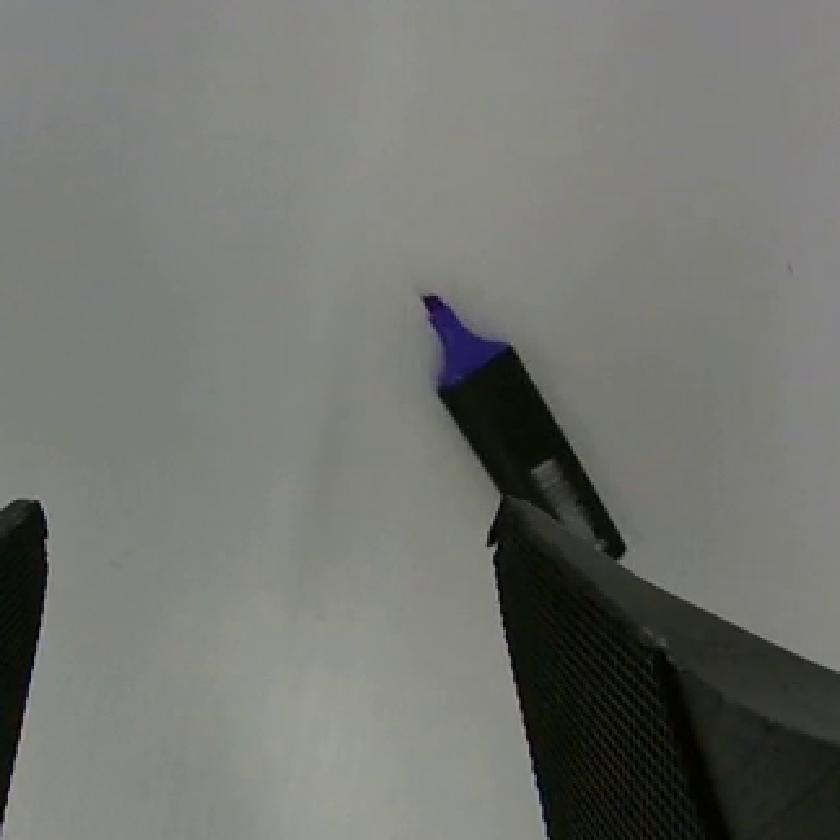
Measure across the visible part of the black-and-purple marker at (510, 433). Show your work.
Physical span ≈ 2.4 cm
Edge pixels: (478, 453), (547, 412)
Span in pixels = √((547 − 478)² + (453 − 412)²) = 80 px
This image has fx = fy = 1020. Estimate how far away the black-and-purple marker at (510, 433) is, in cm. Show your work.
Depth = focal length × physical span ÷ span in pixels = 1020 × 2.4 ÷ 80 = 30.6 cm
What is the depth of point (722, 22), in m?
0.35
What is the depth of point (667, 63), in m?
0.34
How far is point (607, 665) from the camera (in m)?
0.10
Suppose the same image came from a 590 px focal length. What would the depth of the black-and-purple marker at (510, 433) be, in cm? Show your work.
Depth = focal length × physical span ÷ span in pixels = 590 × 2.4 ÷ 80 = 17.7 cm
